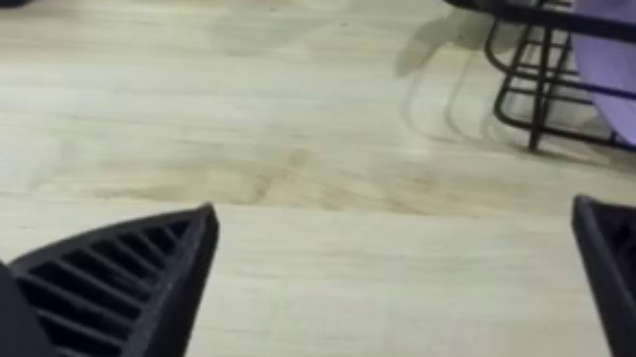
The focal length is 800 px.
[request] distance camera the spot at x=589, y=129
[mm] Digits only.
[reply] 439
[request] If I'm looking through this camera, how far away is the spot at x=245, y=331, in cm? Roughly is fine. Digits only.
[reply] 35
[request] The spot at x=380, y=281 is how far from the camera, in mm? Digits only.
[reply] 371
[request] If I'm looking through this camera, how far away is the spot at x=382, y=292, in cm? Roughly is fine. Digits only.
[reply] 37
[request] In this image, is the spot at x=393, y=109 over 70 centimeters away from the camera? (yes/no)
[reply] no
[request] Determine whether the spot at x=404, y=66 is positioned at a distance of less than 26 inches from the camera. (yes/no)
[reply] yes
